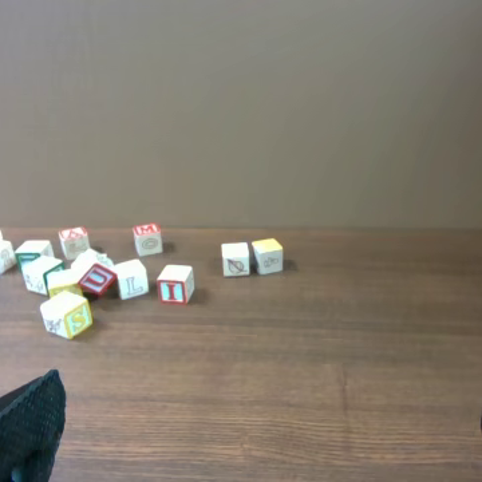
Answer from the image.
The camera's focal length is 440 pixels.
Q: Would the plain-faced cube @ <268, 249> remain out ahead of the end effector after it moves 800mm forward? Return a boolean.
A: false
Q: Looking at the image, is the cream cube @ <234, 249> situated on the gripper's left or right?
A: left
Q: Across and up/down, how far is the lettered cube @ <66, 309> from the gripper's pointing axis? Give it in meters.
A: 0.191m left / 0.151m down
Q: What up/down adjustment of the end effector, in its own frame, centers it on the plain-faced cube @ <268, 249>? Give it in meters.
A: 0.150m down
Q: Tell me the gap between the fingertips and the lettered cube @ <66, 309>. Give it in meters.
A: about 0.356m
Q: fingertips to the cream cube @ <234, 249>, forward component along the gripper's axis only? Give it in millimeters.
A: about 383mm
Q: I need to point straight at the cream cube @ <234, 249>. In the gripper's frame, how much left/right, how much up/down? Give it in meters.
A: 0.048m left / 0.149m down
